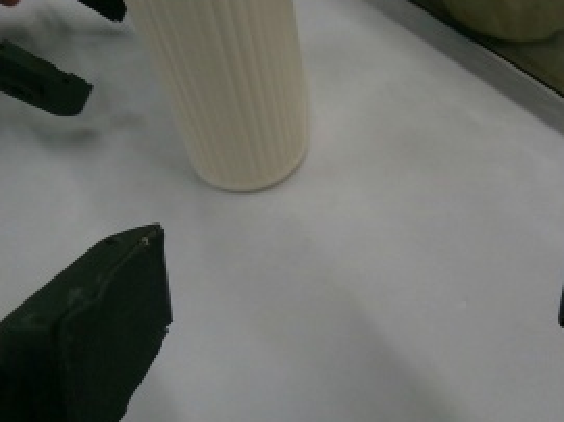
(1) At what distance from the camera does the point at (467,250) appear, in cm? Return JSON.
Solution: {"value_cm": 17.7}
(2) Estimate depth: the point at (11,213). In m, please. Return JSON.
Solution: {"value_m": 0.218}
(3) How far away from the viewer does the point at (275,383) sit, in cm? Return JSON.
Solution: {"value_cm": 15.8}
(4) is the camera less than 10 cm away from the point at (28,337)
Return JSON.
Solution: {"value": true}
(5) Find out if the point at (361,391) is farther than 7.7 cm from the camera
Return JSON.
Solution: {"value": true}
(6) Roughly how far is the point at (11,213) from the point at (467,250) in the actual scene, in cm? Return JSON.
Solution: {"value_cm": 20.3}
